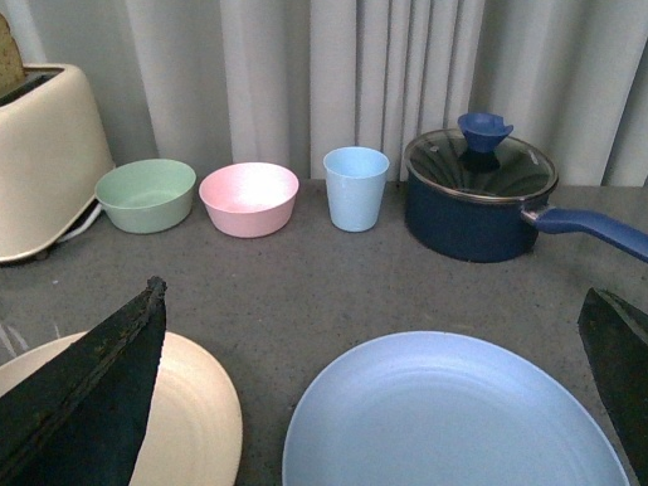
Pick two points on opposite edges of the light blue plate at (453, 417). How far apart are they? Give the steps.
Actual span ≈ 21.1 cm
Edges: (296, 408), (584, 408)
Span in the image = 584 - 296 = 288 px
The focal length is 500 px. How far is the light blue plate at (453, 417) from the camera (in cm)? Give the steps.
Depth = focal length · actual span / span in the image = 500 · 21.1 / 288 = 36.6 cm
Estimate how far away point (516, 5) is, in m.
0.592
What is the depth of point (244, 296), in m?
0.496
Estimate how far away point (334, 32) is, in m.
0.579
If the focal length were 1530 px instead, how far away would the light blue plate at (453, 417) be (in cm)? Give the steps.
Depth = focal length · actual span / span in the image = 1530 · 21.1 / 288 = 112.1 cm
